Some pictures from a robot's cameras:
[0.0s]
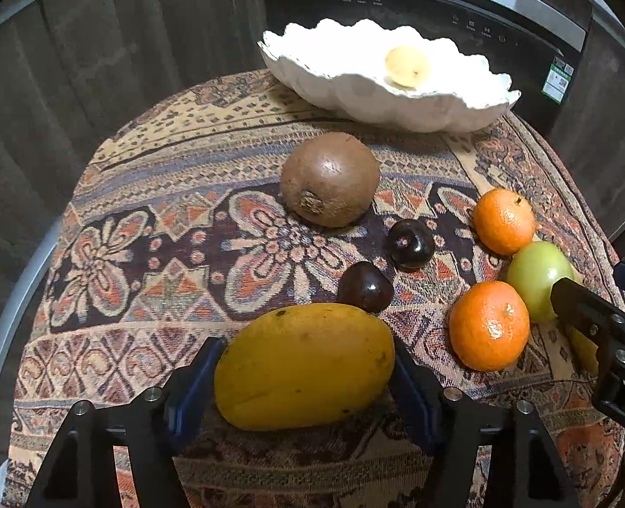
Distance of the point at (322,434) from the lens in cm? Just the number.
10.4

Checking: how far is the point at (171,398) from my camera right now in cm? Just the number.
6.6

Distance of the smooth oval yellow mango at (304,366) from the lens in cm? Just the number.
8.5

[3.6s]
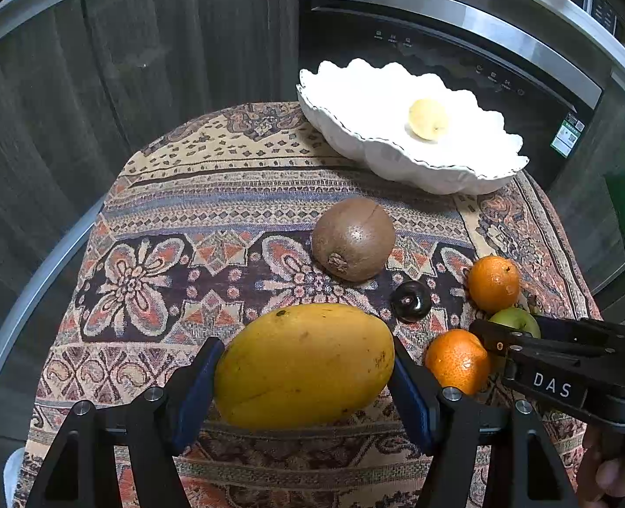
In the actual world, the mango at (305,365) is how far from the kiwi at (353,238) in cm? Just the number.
10.1

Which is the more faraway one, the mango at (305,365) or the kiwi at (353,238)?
kiwi

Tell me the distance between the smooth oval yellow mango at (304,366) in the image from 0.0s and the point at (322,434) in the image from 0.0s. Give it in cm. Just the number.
5.0

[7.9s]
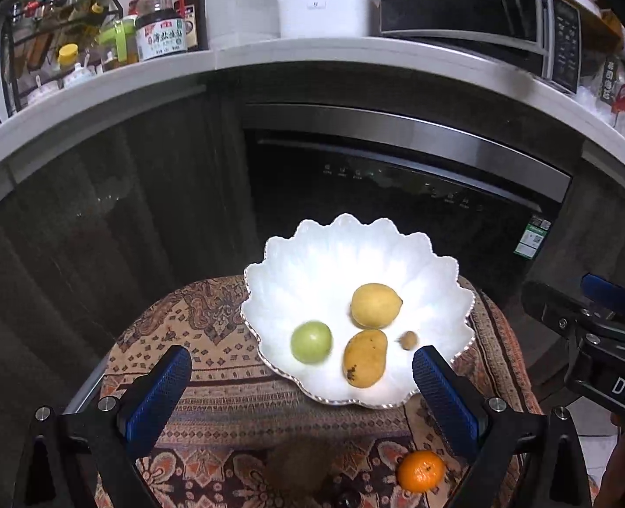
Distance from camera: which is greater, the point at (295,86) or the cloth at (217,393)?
point at (295,86)

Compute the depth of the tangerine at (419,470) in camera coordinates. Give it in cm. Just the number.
17.6

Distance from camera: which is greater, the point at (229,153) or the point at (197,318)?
point at (229,153)

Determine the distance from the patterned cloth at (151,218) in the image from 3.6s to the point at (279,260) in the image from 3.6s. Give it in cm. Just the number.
13.5

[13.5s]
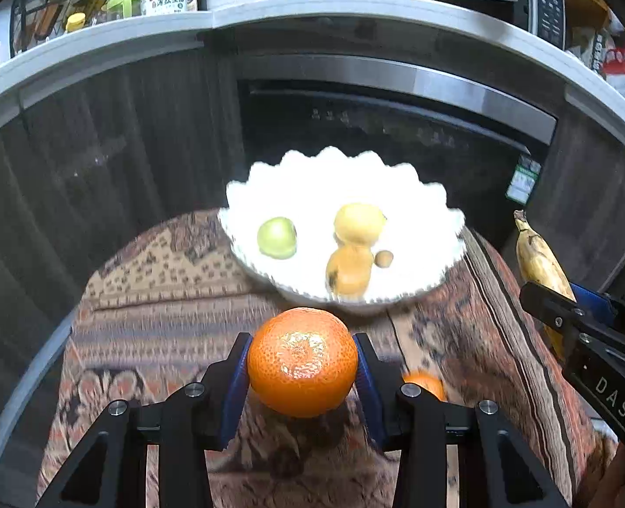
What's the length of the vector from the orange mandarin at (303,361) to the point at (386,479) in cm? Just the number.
16.3

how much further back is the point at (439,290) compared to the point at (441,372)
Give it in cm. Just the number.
7.5

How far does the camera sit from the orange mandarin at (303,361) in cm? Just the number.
9.0

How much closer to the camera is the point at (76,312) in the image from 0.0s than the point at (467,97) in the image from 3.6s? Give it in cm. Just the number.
17.8

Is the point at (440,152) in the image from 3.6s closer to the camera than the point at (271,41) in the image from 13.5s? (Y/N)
Y

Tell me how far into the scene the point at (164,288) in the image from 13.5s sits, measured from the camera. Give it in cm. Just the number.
28.7

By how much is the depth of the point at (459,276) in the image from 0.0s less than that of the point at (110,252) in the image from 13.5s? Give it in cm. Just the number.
21.4

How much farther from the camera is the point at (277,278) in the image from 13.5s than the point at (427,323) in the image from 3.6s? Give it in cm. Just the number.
3.8

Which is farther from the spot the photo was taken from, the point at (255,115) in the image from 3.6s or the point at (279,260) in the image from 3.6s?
point at (255,115) in the image from 3.6s

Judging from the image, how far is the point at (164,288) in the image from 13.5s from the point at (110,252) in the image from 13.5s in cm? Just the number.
18.7

